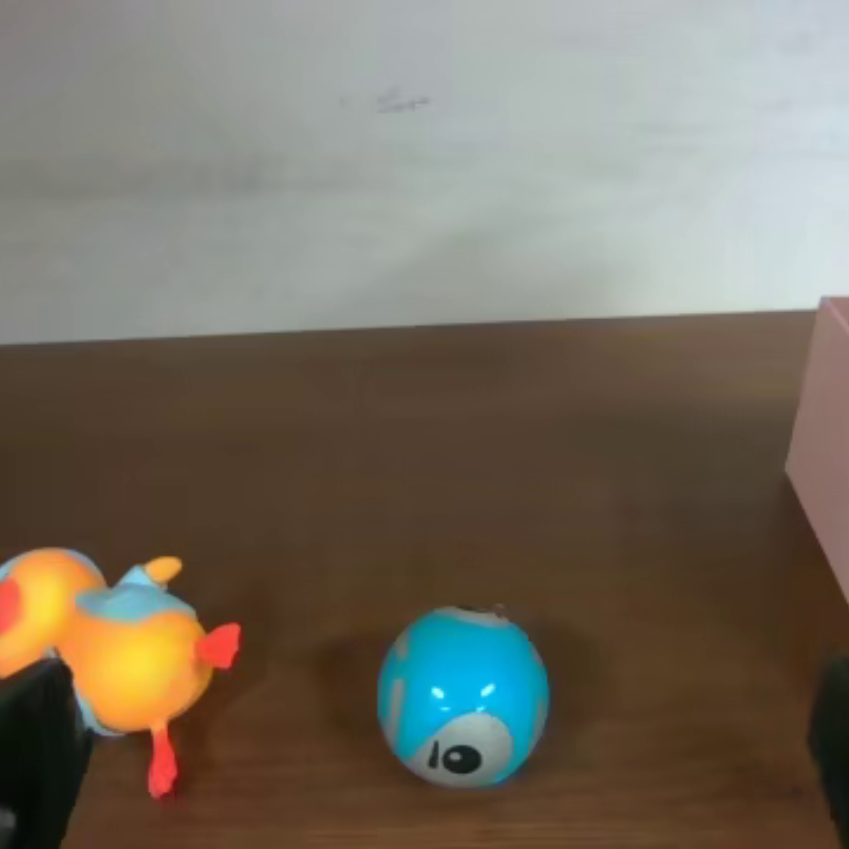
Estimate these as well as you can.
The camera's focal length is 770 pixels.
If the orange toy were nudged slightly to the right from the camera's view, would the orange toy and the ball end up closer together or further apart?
Closer together.
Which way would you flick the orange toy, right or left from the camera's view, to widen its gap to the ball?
Left.
